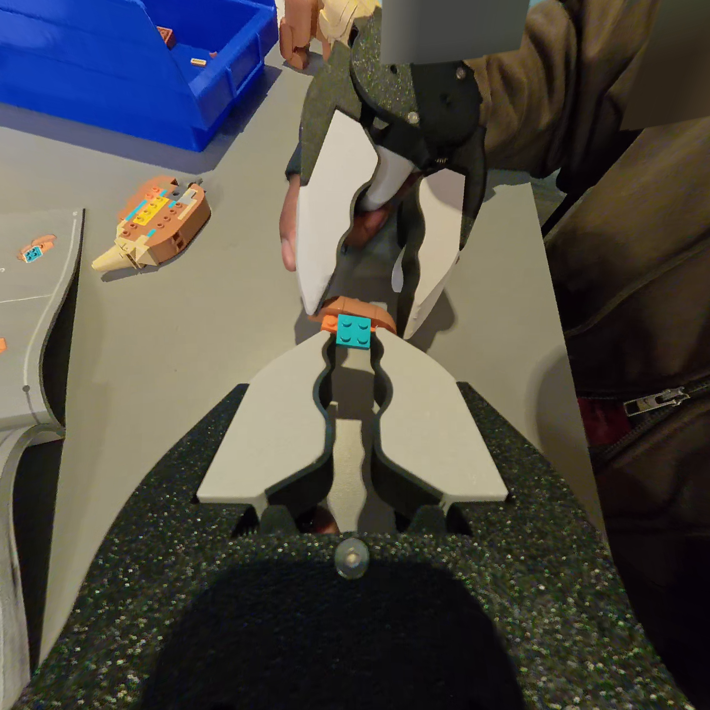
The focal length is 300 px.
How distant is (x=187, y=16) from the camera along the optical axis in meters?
0.34

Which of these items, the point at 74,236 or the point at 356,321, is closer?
the point at 356,321

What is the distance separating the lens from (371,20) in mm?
138

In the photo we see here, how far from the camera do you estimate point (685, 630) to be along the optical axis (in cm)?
20.0

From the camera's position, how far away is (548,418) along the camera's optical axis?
0.21 meters

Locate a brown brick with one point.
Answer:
(166, 35)

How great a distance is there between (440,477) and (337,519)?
12.4 centimetres

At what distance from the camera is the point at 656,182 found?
0.663 feet

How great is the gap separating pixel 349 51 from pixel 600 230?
0.22 metres

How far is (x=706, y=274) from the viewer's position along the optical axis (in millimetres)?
166

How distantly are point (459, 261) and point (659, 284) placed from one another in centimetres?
13.1

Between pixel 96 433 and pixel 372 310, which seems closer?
pixel 372 310

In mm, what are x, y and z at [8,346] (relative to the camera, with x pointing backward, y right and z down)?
(-167, -194, -5)

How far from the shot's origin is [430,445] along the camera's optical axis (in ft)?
0.24

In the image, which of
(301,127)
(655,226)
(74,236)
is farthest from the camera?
(74,236)

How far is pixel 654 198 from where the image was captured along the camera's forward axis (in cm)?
20.0

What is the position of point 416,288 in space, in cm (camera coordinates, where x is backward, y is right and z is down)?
(-14.9, 3.1, -3.3)

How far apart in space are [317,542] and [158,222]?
0.26m
